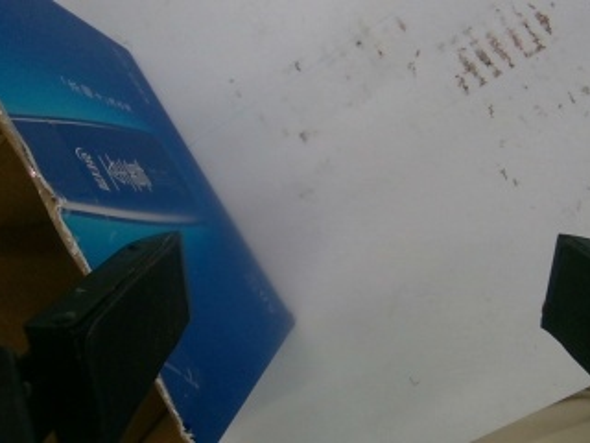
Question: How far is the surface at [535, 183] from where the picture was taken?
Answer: 268 millimetres.

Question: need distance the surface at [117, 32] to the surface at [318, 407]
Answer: 330 millimetres.

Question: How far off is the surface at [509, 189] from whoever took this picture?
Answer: 272 millimetres.

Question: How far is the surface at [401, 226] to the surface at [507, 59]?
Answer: 137 millimetres.

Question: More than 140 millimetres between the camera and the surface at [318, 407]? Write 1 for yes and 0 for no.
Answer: 1

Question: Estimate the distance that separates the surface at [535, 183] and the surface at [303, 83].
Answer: 181 millimetres.

